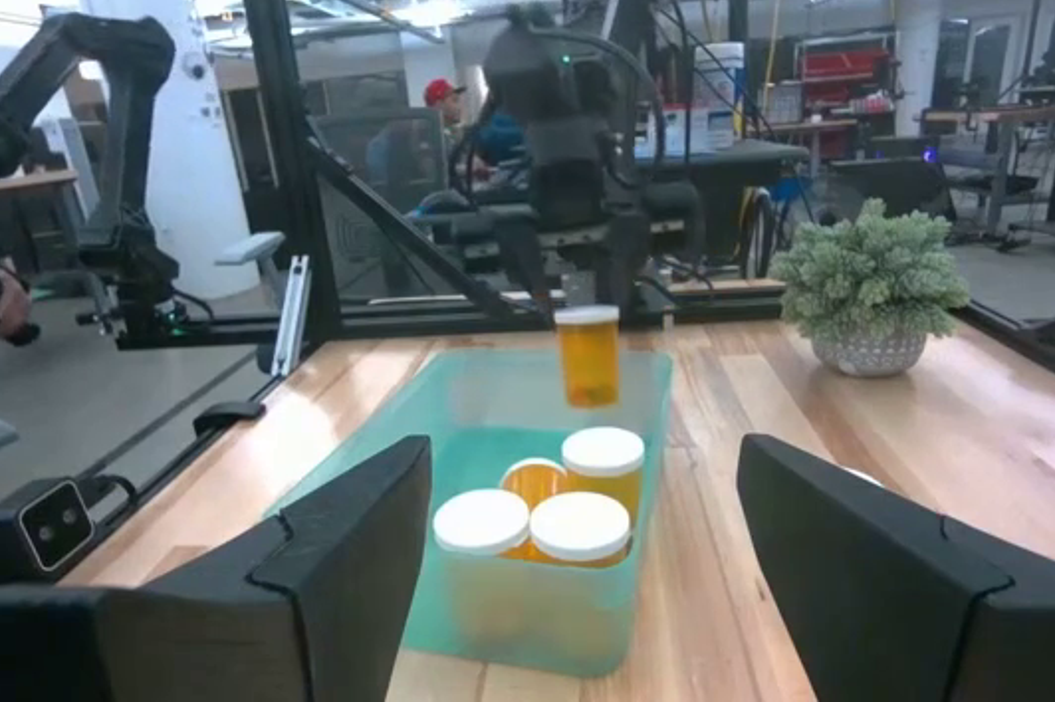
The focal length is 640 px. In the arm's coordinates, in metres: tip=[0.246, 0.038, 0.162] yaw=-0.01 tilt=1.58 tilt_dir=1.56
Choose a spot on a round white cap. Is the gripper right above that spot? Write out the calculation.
Round white cap: pixel (578, 526)
Spot straight below the gripper: below the image
Offset right in the image ~ 0.007 m
Offset up in the image ~ 0.144 m
Image right, in the arm's axes = (cos(yaw), sin(yaw)) = (cos(-0.01), sin(-0.01)) = (1.000, -0.010)
Image up, in the arm's axes = (-sin(yaw), cos(yaw)) = (0.010, 1.000)
Move = offset right * image right + offset up * image up = 0.007 * (1.000, -0.010) + 0.144 * (0.010, 1.000) = (0.008, 0.144) m
Goal = tip + move = (0.246, 0.038) + (0.008, 0.144) = (0.254, 0.182) m
Distance to move = sqrt(0.008**2 + 0.144**2) = 0.144 m
Lined up (within 0.02 m)? 0.144 >= 0.02, so no
